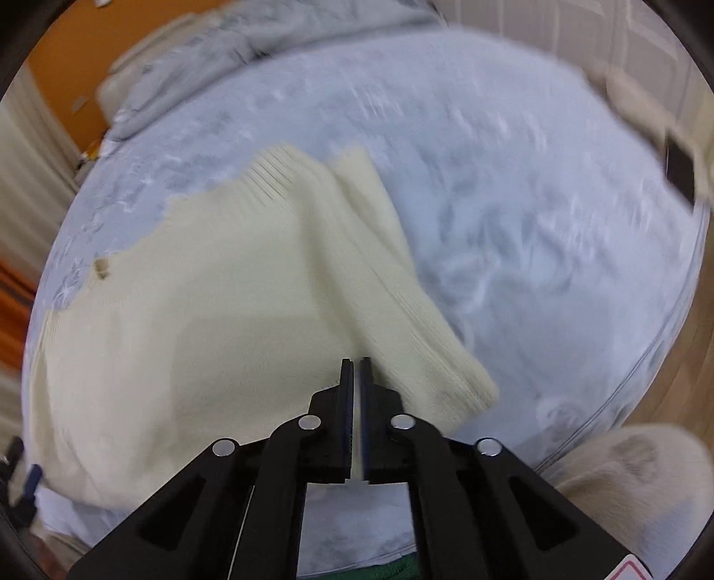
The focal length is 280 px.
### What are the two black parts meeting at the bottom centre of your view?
Your gripper's fingers

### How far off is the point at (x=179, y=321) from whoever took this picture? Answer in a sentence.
The point at (x=179, y=321) sits about 6.7 inches away.

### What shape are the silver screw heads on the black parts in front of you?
Round

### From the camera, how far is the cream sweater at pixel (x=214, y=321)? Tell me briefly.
About 6.4 inches from the camera.

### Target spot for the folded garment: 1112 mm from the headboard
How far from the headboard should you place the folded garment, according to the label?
1112 mm

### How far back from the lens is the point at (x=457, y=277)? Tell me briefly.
7.0 inches from the camera.

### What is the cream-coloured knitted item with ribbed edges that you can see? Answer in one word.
Sweater

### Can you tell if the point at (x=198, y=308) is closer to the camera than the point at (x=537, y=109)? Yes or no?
yes

